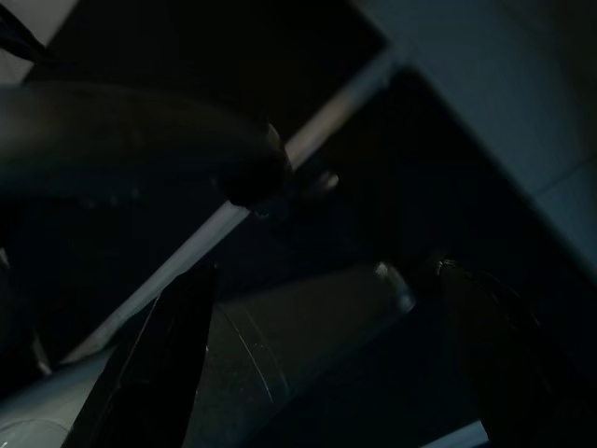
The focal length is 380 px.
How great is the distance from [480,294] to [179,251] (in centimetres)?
86.0

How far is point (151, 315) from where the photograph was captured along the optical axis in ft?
0.26

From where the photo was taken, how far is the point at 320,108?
79.8cm

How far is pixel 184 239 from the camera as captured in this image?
87.8cm

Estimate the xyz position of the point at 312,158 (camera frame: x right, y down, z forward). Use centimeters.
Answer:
(2.7, -12.5, 79.0)

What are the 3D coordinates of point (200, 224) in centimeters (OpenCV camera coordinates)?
(-23.1, 1.8, 86.3)

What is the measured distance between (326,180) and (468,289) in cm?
68.8

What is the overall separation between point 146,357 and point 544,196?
70.2 centimetres

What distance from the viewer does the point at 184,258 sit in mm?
873

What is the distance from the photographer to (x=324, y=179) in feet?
2.54

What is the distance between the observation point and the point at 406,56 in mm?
740

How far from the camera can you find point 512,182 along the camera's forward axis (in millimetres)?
634

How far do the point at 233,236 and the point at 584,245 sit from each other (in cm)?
64.9

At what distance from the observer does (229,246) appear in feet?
2.75

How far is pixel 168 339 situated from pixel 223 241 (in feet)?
2.59

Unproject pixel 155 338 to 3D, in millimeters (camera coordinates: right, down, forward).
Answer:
(-29, 24, 74)

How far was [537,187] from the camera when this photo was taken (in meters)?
0.62
